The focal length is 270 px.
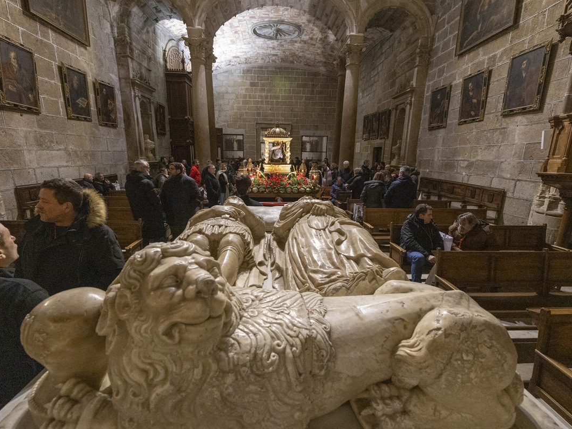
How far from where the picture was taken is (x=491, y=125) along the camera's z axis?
5.66m

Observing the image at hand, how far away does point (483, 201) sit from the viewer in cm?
572

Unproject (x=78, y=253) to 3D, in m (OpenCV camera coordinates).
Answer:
(-1.24, 0.24, 1.59)

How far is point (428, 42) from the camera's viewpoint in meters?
7.78

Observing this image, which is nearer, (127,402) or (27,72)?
(127,402)

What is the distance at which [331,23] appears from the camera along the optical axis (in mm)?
9696

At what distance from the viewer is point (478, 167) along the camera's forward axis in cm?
608

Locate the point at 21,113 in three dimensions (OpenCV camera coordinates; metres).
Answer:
(-4.62, -1.76, 4.65)

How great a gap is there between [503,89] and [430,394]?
6.54 meters

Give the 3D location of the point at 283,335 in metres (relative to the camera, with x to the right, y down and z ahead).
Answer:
(-0.01, 0.44, 0.98)

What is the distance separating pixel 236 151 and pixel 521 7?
12.6 meters

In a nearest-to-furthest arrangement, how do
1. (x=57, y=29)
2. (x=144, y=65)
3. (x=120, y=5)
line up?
1. (x=57, y=29)
2. (x=120, y=5)
3. (x=144, y=65)

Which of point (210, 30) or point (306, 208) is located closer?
point (306, 208)

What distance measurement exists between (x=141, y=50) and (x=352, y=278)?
10.6m

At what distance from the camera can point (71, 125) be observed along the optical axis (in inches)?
230

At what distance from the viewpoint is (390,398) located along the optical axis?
103 cm

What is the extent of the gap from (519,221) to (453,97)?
143 inches

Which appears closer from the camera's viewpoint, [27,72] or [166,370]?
[166,370]

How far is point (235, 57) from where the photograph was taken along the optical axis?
44.4ft

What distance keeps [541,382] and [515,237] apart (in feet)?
8.96

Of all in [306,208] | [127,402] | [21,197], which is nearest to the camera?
[127,402]

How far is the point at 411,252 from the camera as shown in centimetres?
312

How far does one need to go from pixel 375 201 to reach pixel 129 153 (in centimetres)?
749
